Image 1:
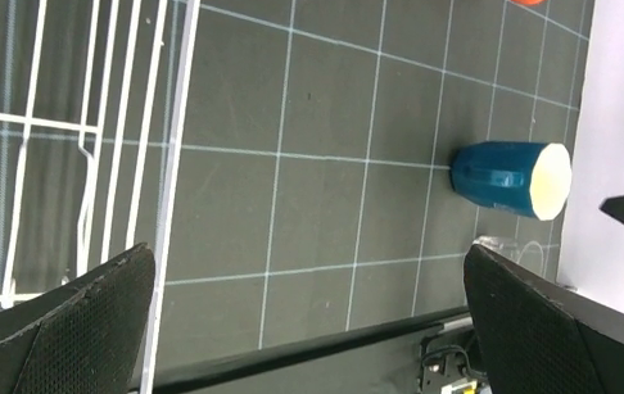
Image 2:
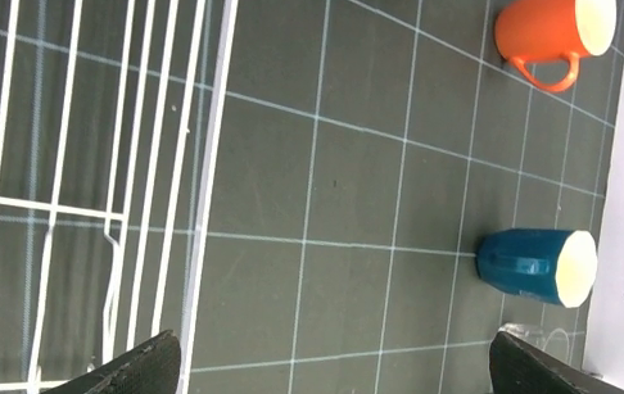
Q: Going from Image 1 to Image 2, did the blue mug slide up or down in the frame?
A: down
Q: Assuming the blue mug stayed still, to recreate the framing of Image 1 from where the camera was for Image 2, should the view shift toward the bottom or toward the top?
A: toward the bottom
